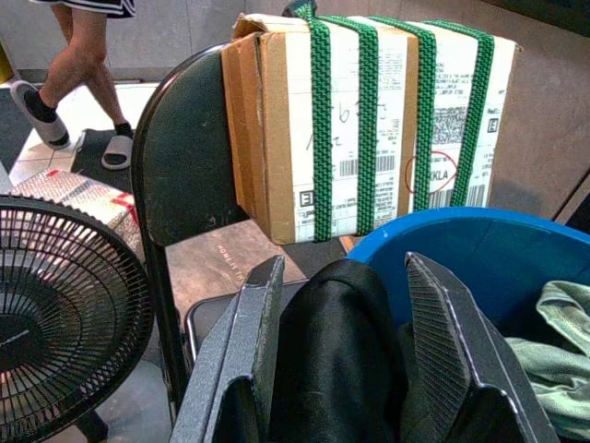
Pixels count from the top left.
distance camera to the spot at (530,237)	31.2 centimetres
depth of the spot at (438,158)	32.7 centimetres
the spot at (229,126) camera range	36.2 centimetres
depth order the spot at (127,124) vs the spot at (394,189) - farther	The spot at (127,124)
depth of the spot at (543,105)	46.8 centimetres
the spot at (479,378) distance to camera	6.5 centimetres
